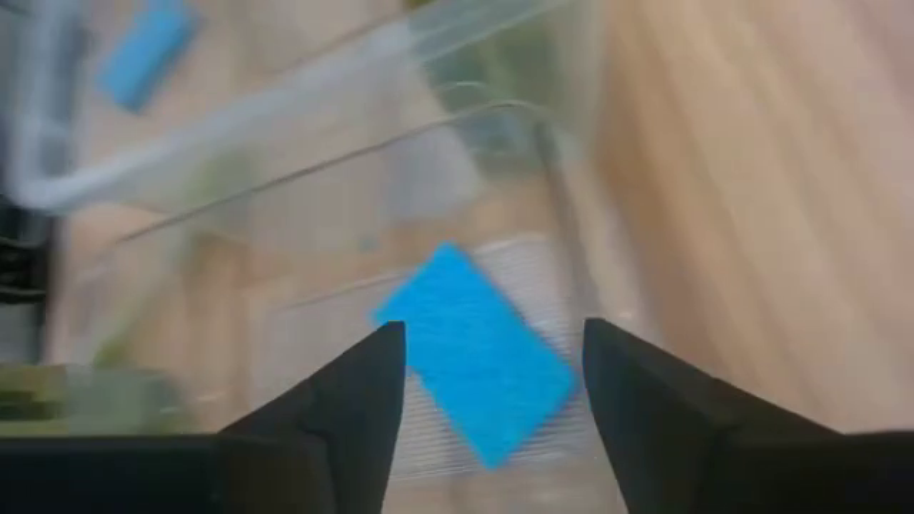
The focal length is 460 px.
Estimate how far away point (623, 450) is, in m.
0.085
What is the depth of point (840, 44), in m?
0.232
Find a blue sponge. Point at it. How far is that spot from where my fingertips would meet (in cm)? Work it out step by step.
Where the fingertips would meet: pixel (498, 338), depth ≈ 10.9 cm
Blue sponge: pixel (496, 377), depth ≈ 22.6 cm
Ahead = object depth - fingertip depth = 22.6 - 10.9 = 11.7 cm
Right of the fingertips ≈ 1.1 cm
Down from the fingertips ≈ 3.9 cm
Distance = sqrt(ahead^2 + right^2 + down^2) = sqrt(11.7^2 + 1.1^2 + 3.9^2) = 12.4 cm
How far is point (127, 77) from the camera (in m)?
0.436
